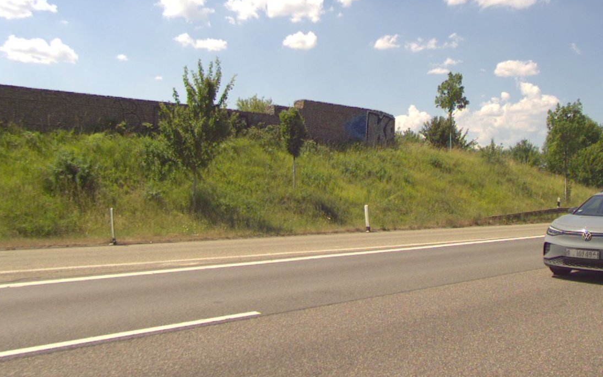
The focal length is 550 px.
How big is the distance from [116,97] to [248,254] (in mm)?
15842

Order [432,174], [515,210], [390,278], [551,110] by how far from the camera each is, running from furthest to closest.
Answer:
1. [551,110]
2. [432,174]
3. [515,210]
4. [390,278]

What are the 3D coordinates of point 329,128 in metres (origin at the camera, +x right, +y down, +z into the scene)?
(1.73, -3.47, 33.14)

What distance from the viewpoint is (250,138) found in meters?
28.6

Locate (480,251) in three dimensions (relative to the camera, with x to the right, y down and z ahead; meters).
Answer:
(4.54, 1.54, 13.80)

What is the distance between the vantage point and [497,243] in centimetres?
1578

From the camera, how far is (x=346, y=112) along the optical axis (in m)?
33.9

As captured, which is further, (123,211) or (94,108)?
(94,108)

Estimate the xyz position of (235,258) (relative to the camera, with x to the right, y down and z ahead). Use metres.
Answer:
(-1.45, 1.48, 12.06)

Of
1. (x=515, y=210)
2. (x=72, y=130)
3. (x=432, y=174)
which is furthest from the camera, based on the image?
(x=432, y=174)

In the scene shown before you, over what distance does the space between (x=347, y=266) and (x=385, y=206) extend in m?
16.3

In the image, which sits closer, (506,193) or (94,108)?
(94,108)

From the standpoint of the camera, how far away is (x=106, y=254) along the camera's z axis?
1299 cm

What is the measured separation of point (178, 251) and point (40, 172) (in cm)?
994

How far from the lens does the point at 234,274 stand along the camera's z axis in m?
9.74

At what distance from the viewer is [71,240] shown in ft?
52.3

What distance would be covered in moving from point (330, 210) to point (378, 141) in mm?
11569

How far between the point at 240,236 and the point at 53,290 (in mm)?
10363

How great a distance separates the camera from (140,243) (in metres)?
16.1

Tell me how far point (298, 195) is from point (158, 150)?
255 inches

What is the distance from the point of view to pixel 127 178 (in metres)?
22.6

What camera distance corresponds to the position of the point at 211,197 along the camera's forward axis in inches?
904

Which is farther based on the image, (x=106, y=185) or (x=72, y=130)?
(x=72, y=130)
